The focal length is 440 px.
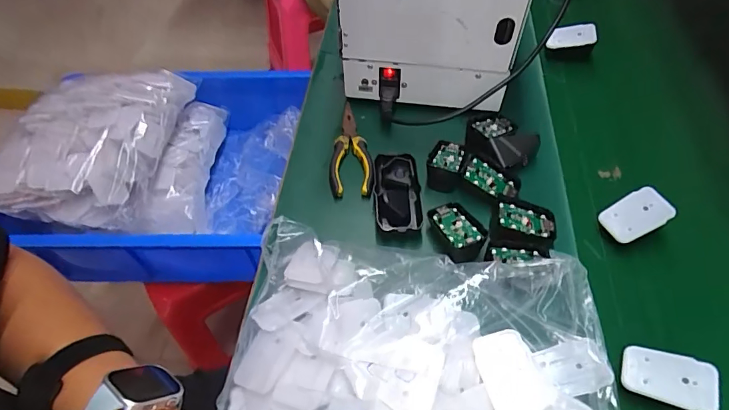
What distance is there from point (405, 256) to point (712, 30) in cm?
167.0

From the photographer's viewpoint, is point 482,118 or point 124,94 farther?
point 124,94

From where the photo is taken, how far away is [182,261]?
2.253 feet

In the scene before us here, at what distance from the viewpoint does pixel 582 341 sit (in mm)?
407

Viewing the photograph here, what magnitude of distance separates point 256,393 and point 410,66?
410 mm

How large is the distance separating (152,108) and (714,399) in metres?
0.829

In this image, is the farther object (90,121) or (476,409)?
(90,121)

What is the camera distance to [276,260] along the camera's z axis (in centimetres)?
45.7

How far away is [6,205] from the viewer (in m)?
0.640

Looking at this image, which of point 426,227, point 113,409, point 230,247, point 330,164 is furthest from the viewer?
point 230,247

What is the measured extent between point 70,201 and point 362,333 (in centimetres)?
51.7

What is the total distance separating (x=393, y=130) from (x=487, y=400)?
0.338 metres

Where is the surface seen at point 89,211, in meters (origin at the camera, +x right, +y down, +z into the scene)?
(-0.410, 0.009, 0.655)

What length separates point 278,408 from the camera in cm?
37.3

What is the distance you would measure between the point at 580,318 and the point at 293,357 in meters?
0.264

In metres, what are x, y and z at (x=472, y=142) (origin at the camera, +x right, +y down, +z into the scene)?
(0.129, -0.075, 0.527)

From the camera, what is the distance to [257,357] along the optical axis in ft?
1.308

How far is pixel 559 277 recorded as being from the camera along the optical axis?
1.328ft

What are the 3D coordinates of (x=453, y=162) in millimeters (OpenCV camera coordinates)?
(105, -50, 520)

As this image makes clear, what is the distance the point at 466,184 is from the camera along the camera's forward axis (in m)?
0.507

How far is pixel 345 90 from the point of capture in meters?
0.604

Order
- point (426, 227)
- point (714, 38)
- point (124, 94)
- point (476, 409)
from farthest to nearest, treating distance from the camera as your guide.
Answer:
point (714, 38) → point (124, 94) → point (426, 227) → point (476, 409)

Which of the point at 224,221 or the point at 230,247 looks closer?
the point at 230,247
